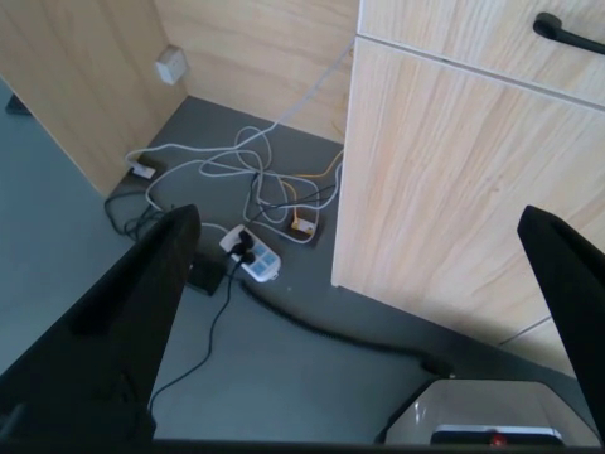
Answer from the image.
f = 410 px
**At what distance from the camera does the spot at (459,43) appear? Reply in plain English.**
Looking through the camera, the spot at (459,43) is about 367 mm away.

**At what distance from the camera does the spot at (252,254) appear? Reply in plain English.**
Looking through the camera, the spot at (252,254) is about 1017 mm away.

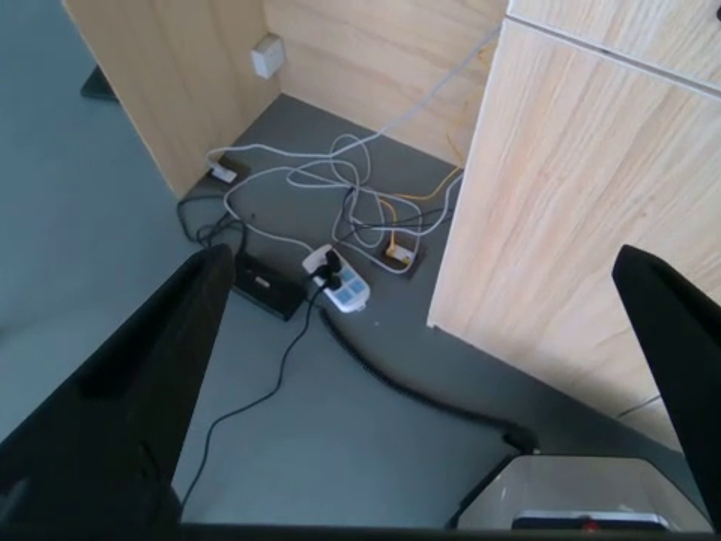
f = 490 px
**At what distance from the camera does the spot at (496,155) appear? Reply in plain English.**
Looking through the camera, the spot at (496,155) is about 550 mm away.

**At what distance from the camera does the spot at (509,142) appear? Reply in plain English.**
Looking through the camera, the spot at (509,142) is about 525 mm away.

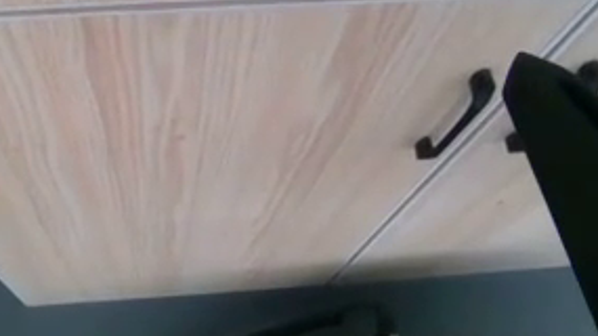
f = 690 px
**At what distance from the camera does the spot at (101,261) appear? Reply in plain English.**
Looking through the camera, the spot at (101,261) is about 710 mm away.

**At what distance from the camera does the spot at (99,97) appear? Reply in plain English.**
Looking through the camera, the spot at (99,97) is about 387 mm away.

